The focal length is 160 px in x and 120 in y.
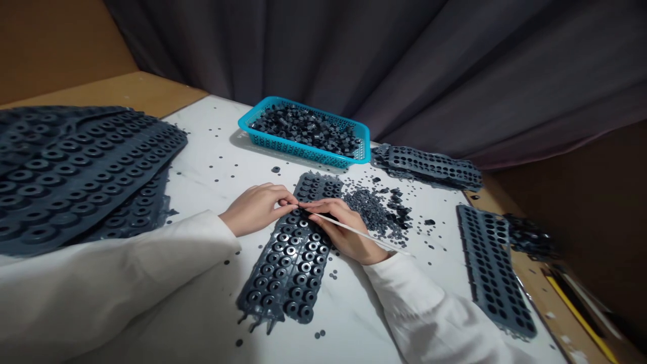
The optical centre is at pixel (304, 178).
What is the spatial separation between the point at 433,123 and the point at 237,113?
0.516m

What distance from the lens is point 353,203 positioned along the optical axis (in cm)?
31.3

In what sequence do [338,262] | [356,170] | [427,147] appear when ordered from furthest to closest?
[427,147]
[356,170]
[338,262]

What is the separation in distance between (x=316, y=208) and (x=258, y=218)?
0.082 metres

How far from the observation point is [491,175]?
21.28 inches

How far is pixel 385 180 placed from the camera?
1.282ft

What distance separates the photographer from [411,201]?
36.9 centimetres

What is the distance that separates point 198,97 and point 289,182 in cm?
37.8

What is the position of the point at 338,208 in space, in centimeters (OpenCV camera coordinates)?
(4.8, 5.6, 22.1)

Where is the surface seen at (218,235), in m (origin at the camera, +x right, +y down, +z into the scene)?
(-0.090, 0.079, 0.166)

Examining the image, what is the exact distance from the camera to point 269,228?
0.244 meters

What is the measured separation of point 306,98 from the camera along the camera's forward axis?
41.6cm

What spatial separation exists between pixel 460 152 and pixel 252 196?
622 millimetres

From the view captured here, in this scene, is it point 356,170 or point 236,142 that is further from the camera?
point 356,170

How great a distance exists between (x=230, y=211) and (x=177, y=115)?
33.0 cm

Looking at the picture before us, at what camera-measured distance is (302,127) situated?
359 millimetres

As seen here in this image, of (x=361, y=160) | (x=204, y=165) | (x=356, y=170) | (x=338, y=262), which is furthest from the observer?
(x=356, y=170)

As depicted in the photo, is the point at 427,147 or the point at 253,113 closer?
the point at 253,113

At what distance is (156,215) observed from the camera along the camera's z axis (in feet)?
0.703

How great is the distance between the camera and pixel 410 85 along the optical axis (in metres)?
0.332

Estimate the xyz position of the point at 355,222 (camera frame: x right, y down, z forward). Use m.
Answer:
(0.071, 0.082, 0.221)

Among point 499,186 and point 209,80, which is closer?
point 209,80

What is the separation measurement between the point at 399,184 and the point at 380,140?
0.203 m
